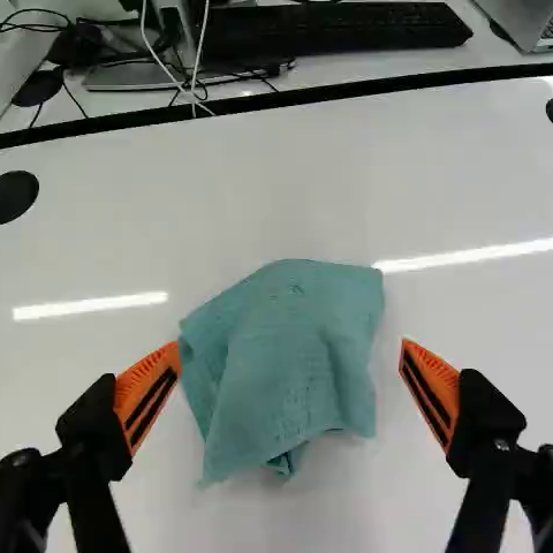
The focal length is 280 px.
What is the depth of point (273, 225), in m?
0.340
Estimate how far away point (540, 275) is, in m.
0.308
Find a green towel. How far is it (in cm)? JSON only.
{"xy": [286, 356], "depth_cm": 23.5}
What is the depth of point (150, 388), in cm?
14.5
